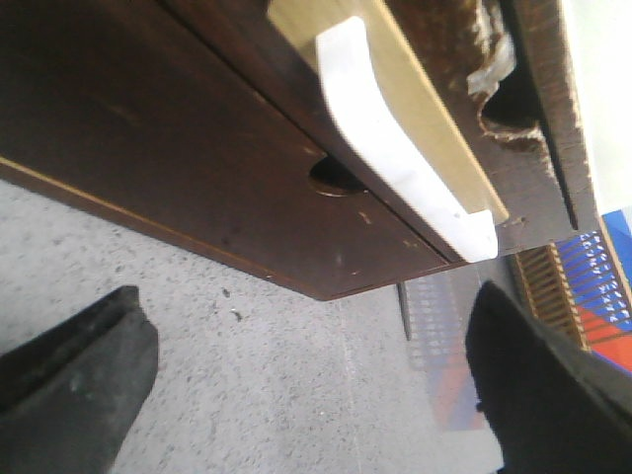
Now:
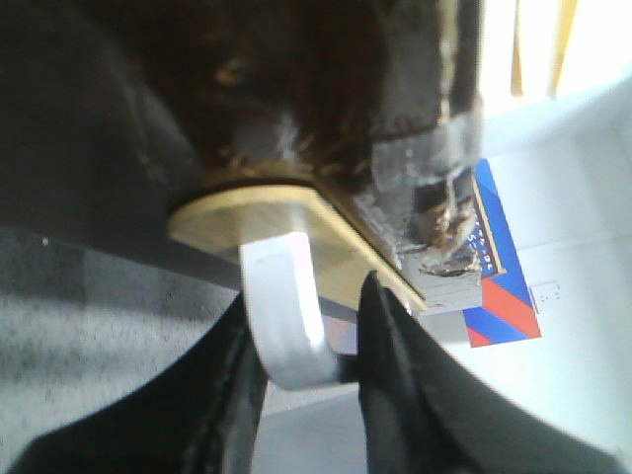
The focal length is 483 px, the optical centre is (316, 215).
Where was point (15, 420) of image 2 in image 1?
out of view
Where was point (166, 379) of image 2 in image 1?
on the gripper
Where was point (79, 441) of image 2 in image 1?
on the gripper
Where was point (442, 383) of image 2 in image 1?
on the gripper
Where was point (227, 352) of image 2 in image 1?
on the gripper
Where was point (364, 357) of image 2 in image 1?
on the gripper
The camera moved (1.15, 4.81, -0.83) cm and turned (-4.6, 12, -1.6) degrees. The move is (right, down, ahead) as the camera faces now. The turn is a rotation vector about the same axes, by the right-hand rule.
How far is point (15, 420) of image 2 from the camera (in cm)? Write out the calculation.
Match in image 1: out of view, so can't triangulate
Estimated depth ≈ 20.4 cm
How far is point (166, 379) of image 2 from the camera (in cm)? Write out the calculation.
Match in image 1: it moves with the camera, so can't triangulate
Estimated depth ≈ 7.9 cm
